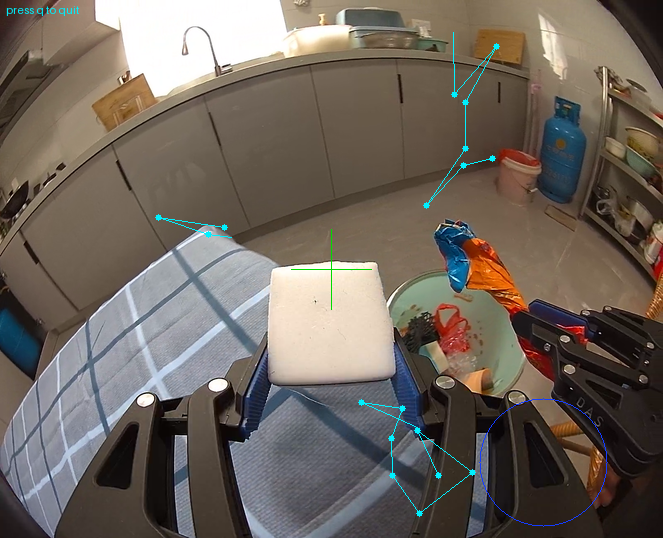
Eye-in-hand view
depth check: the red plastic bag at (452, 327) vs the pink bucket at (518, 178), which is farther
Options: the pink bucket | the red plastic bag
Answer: the pink bucket
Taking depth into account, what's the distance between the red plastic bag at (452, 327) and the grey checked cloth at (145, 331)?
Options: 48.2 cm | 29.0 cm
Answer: 48.2 cm
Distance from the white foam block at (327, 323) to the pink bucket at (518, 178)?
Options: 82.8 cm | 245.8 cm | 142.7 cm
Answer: 142.7 cm
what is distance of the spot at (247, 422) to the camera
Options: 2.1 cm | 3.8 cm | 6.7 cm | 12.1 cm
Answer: 6.7 cm
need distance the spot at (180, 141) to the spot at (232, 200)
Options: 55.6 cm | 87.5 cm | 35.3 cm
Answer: 35.3 cm
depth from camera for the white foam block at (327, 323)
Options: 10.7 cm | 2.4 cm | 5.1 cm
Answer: 10.7 cm
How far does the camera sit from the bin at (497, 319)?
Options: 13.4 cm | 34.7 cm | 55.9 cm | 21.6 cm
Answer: 34.7 cm
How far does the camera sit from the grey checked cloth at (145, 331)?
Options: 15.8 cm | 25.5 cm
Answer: 25.5 cm
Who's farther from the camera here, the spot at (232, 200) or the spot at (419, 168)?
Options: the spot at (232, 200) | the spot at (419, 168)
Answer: the spot at (419, 168)
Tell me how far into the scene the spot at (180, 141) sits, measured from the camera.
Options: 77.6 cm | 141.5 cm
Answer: 77.6 cm
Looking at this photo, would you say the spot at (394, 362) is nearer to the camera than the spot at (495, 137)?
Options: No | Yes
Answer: Yes
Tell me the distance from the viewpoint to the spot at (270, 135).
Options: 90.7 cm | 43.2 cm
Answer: 90.7 cm
